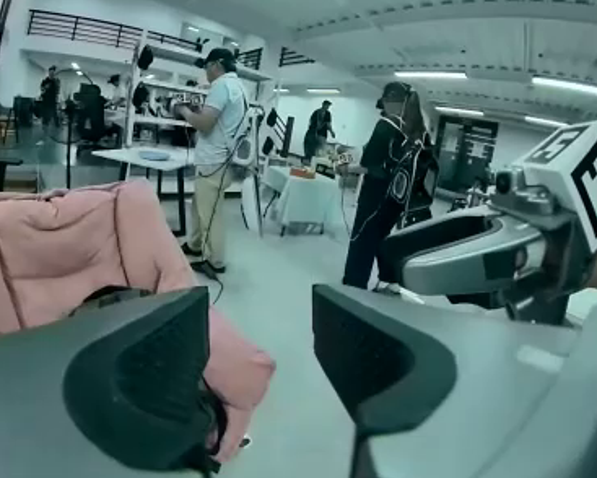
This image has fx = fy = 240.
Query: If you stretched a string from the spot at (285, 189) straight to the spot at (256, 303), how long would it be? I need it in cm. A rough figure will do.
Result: 127 centimetres
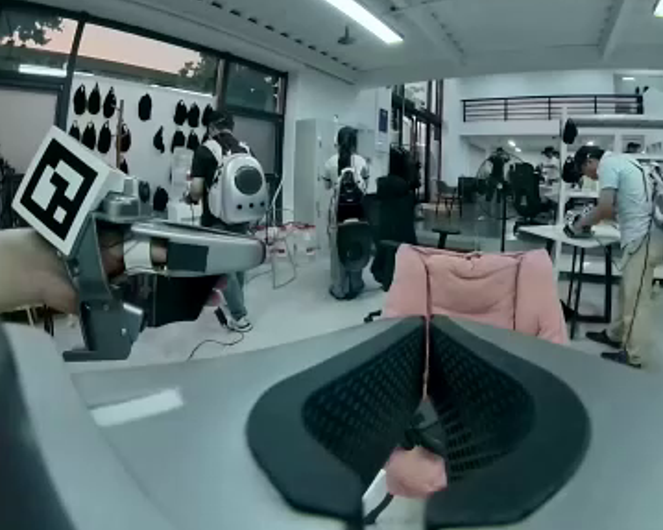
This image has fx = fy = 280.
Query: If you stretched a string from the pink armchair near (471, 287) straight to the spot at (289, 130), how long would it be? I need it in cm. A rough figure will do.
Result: 346 centimetres
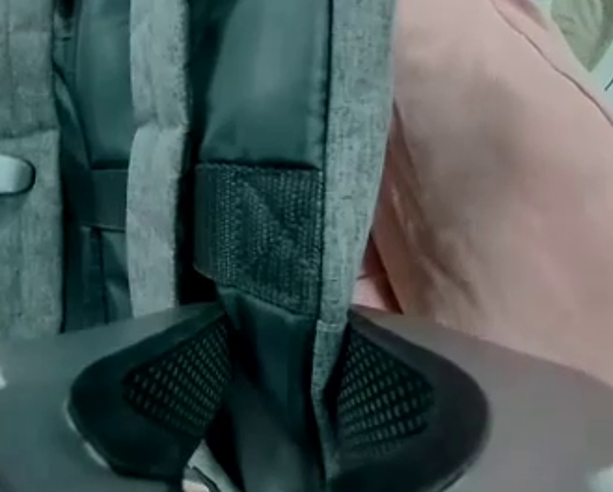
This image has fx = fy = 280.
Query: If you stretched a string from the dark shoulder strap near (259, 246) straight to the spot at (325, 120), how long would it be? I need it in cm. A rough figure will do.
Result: 5 centimetres
